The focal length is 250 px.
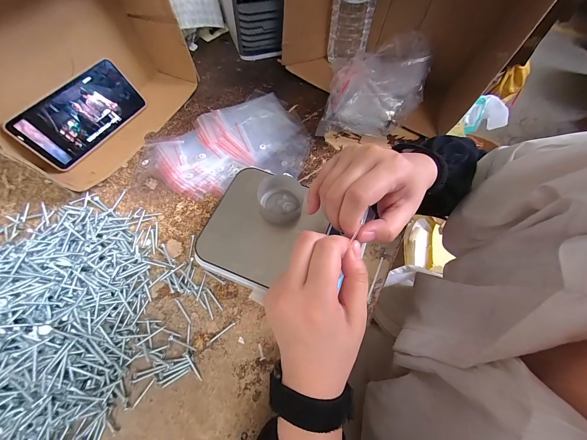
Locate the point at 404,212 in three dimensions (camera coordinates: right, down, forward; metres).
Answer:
(0.090, -0.006, 0.203)

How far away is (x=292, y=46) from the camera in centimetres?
44.9

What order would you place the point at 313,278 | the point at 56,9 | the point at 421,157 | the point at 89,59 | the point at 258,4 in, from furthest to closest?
the point at 258,4, the point at 89,59, the point at 56,9, the point at 421,157, the point at 313,278

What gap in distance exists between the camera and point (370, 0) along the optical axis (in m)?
0.397

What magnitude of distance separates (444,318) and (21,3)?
0.600m

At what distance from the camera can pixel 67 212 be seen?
1.086 feet

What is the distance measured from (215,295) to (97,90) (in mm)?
346

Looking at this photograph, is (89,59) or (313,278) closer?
(313,278)

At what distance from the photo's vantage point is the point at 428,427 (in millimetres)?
220

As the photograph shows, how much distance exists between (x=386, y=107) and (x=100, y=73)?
43.9cm

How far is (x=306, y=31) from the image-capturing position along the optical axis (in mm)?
447

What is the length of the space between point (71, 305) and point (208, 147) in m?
0.256

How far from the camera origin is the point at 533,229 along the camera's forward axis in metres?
0.243

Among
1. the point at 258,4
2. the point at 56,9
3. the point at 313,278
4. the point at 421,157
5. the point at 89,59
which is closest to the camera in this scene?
the point at 313,278

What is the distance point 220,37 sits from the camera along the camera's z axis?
525 millimetres

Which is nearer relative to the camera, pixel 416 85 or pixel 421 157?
pixel 421 157

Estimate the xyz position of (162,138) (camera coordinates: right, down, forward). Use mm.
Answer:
(-207, -129, 396)

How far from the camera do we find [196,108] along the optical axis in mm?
432

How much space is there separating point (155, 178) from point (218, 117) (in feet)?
0.460

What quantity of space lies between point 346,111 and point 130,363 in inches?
17.94

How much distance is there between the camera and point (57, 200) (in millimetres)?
345

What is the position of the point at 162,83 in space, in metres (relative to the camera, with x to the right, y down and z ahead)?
(-0.233, -0.244, 0.447)

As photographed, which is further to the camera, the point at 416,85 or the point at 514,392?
the point at 416,85
